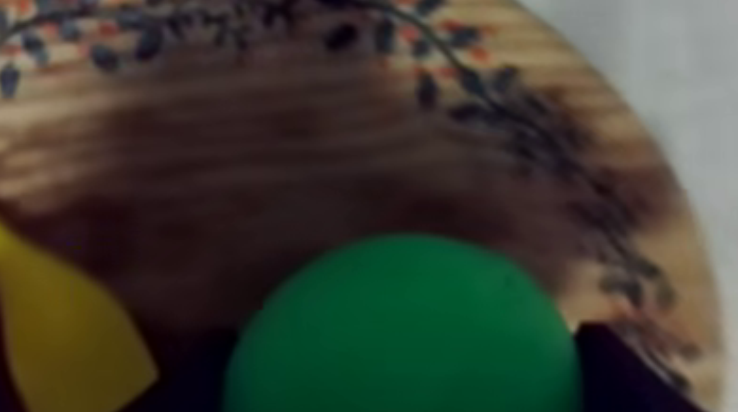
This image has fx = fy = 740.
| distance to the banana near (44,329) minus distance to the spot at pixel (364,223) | -2.5 centimetres |
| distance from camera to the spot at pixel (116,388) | 14.8 centimetres |
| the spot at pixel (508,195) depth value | 17.2 centimetres |
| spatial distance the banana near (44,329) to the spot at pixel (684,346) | 16.5 centimetres |
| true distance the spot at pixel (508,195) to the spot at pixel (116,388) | 10.0 centimetres |
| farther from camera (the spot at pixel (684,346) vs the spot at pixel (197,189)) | the spot at pixel (684,346) |
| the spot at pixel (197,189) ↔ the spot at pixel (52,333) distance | 4.6 centimetres |
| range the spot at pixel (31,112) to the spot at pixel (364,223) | 8.0 centimetres |
